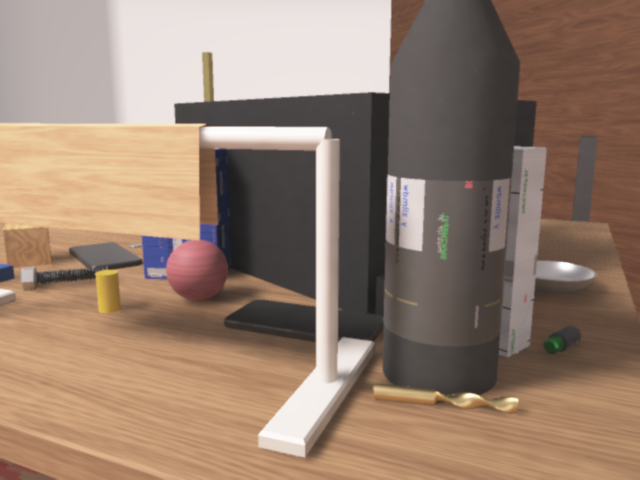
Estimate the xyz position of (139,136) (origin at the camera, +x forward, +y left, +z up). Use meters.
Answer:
(0.397, 0.131, 0.075)

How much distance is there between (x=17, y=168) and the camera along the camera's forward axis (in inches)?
17.41

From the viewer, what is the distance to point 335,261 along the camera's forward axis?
370mm

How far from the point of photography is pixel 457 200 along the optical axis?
1.181 feet

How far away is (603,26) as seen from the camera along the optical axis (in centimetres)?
308.3

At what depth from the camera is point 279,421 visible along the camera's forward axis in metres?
0.337

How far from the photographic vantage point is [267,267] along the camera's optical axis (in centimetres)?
67.2

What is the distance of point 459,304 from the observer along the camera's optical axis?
37.5 cm

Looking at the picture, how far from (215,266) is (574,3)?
135.88 inches

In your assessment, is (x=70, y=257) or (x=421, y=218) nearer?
(x=421, y=218)

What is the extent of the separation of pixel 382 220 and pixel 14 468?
1628 mm

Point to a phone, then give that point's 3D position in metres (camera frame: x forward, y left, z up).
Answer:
(300,321), at (0.518, 0.018, -0.077)

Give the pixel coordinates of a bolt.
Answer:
(36, 278)

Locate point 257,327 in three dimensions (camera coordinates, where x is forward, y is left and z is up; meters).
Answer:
(0.509, 0.058, -0.081)

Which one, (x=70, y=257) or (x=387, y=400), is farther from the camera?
(x=70, y=257)

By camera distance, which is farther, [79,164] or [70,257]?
[70,257]

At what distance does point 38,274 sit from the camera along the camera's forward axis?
25.36 inches

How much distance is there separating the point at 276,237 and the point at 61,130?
0.928 feet

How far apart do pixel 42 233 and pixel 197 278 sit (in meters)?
0.310
